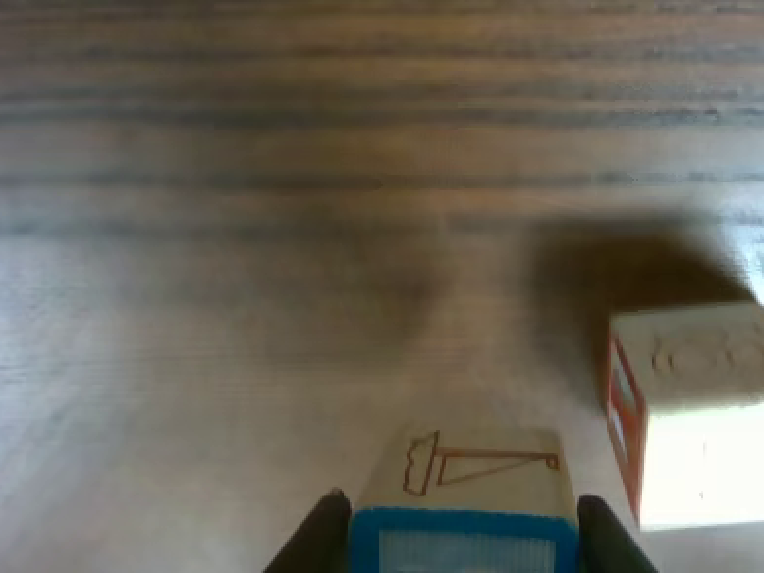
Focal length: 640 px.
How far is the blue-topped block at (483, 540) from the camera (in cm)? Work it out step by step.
True size ≈ 2.8 cm
Opposite edges: (350, 540), (576, 540)
Apparent size = 576 - 350 = 226 px
Depth = focal length × true size / apparent size = 640 × 2.8 / 226 = 7.9 cm
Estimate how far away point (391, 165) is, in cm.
11.2
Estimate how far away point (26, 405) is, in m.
0.14
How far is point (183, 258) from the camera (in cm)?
12.0
